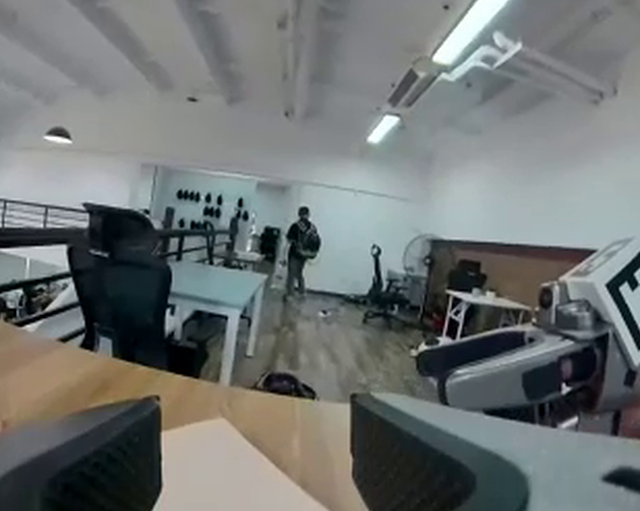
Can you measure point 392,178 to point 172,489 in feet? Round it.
around 20 feet
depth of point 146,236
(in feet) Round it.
around 3 feet
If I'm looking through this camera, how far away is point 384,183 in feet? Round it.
around 19 feet
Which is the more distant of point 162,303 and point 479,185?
point 479,185
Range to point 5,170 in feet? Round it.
around 14 feet
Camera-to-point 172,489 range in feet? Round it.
around 1 foot
